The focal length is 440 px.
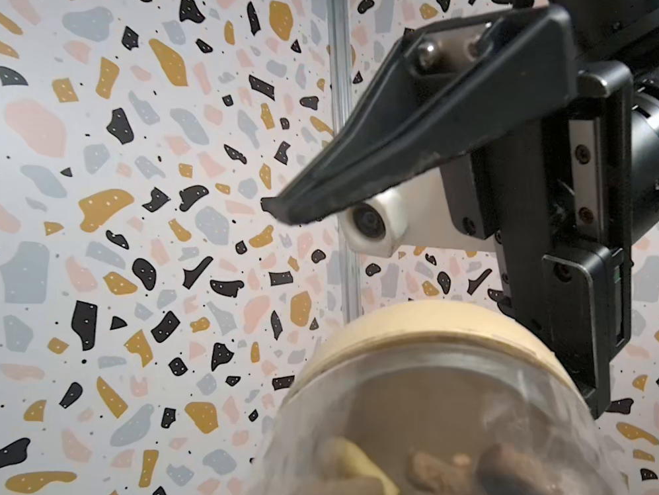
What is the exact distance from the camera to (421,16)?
895 mm

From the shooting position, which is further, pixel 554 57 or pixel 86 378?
pixel 86 378

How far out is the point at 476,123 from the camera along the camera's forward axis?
4.30 inches

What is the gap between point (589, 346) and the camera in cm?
14.0

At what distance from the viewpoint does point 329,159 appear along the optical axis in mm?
122

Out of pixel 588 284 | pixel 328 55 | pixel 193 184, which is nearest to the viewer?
pixel 588 284

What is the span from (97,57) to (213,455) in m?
0.547

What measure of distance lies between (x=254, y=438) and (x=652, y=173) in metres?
0.781

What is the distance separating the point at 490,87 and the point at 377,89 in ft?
0.134

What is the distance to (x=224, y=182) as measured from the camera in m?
0.808

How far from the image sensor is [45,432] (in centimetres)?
61.6

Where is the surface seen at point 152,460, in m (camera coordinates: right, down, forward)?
(-0.247, 0.292, 0.691)

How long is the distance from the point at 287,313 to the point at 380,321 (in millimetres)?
786

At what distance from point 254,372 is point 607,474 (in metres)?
0.786

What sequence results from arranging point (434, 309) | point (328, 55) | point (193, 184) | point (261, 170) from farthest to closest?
point (328, 55), point (261, 170), point (193, 184), point (434, 309)

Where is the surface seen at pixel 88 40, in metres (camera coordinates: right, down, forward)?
(-0.285, -0.234, 0.695)

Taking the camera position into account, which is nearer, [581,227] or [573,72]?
[573,72]

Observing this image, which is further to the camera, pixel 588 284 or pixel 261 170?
pixel 261 170

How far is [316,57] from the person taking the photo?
96.6 cm

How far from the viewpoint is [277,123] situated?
2.916 feet

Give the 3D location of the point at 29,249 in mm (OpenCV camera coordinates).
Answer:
(-336, 10, 630)

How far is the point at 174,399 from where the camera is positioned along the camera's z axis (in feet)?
2.358

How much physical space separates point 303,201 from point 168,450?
70.1cm
